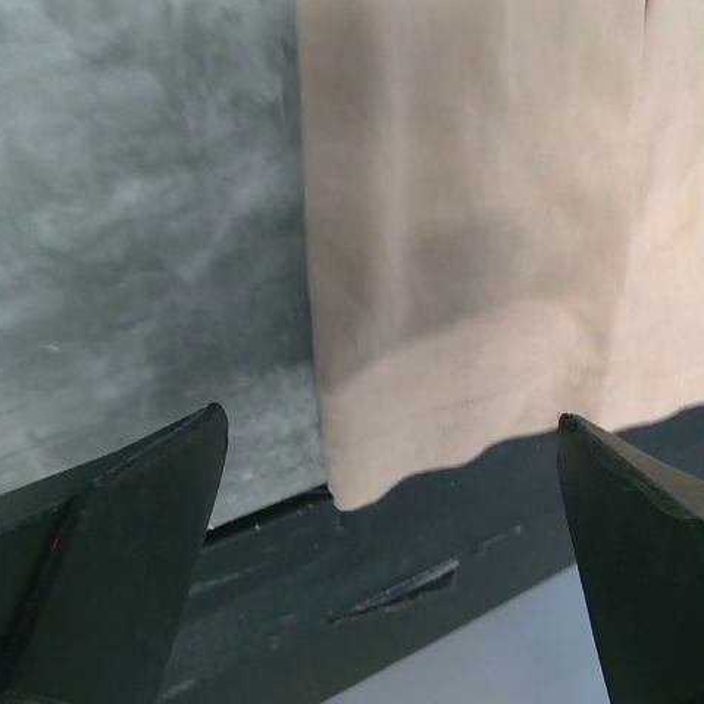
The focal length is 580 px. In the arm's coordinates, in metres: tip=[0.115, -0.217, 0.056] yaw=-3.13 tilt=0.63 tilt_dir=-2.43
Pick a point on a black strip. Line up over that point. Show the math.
Black strip: at (429, 572)
Where the gripper would land: (324, 349)
Offset right in the picture ≈ 0.040 m
Offset up in the picture ≈ -0.122 m
Picture right, in the arm's axes = (cos(yaw), sin(yaw)) = (cos(-3.13), sin(-3.13)) = (-1.000, -0.012)
Picture up, in the arm's axes = (-sin(yaw), cos(yaw)) = (0.012, -1.000)
Move = offset right × picture right + offset up × picture up = 0.040 × (-1.000, -0.012) + (-0.122) × (0.012, -1.000) = (-0.041, 0.122) m
Goal = tip + move = (0.115, -0.217) + (-0.041, 0.122) = (0.074, -0.095) m
Distance to move = √((-0.041)² + 0.122²) = 0.129 m
Already lined up (within 0.02 m)? 0.129 ≥ 0.02, so no
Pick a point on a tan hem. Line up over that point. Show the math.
Tan hem: at (532, 337)
Where the gripper would land: (324, 349)
Offset right in the picture ≈ 0.084 m
Offset up in the picture ≈ -0.014 m (measured parallel to the ground, though from here the point appears above the landing spot)
Picture right, in the arm's axes = (cos(yaw), sin(yaw)) = (cos(-3.13), sin(-3.13)) = (-1.000, -0.012)
Picture up, in the arm's axes = (-sin(yaw), cos(yaw)) = (0.012, -1.000)
Move = offset right × picture right + offset up × picture up = 0.084 × (-1.000, -0.012) + (-0.014) × (0.012, -1.000) = (-0.084, 0.013) m
Goal = tip + move = (0.115, -0.217) + (-0.084, 0.013) = (0.031, -0.204) m
Distance to move = √((-0.084)² + 0.013²) = 0.085 m
Already lined up (within 0.02 m)? 0.085 ≥ 0.02, so no
